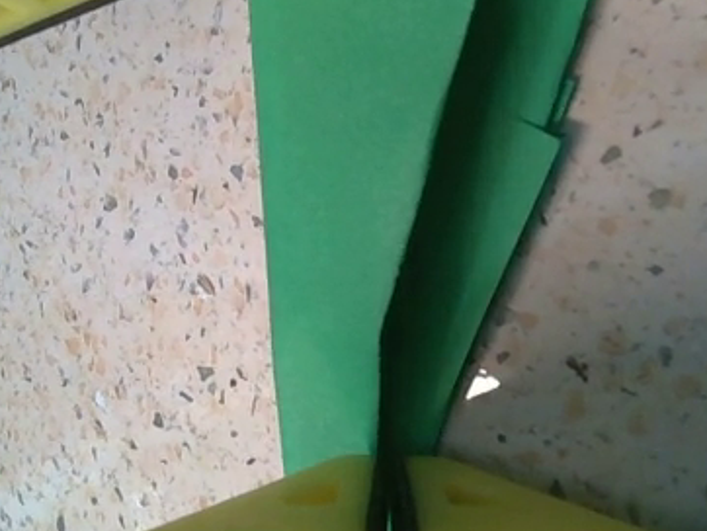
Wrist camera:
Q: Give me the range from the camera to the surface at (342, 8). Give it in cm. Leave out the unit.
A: 8.6
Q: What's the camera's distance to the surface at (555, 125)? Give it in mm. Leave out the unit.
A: 79
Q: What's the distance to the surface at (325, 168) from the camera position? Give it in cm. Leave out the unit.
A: 9.4
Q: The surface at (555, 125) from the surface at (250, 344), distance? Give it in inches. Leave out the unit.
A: 2.3
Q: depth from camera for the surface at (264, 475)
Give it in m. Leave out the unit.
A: 0.119
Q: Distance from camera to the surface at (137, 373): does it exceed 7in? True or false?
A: false
